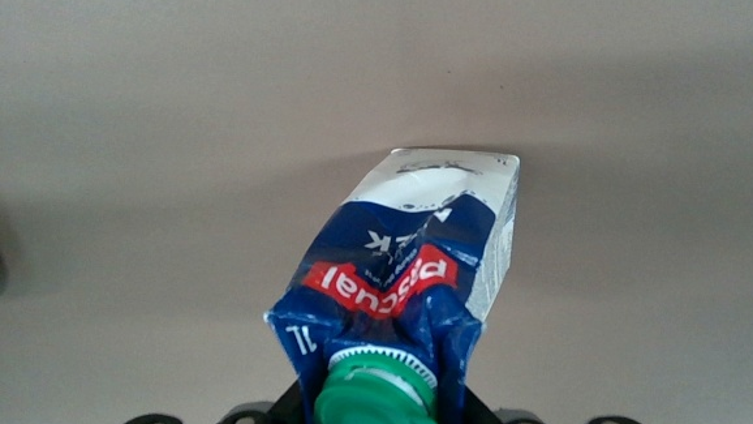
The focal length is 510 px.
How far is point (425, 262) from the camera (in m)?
0.126
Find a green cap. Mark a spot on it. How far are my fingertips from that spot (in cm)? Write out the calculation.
Where the fingertips would meet: pixel (386, 384), depth ≈ 16.4 cm
Green cap: pixel (374, 403), depth ≈ 10.7 cm
Forward = object depth - fingertip depth = 10.7 - 16.4 = -5.7 cm
Right of the fingertips ≈ 0.1 cm
Down from the fingertips ≈ -1.7 cm
Total distance = sqrt(forward^2 + right^2 + down^2) = sqrt((-5.7)^2 + 0.1^2 + (-1.7)^2) = 5.9 cm
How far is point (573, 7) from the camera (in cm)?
27.3
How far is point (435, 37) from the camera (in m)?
0.280
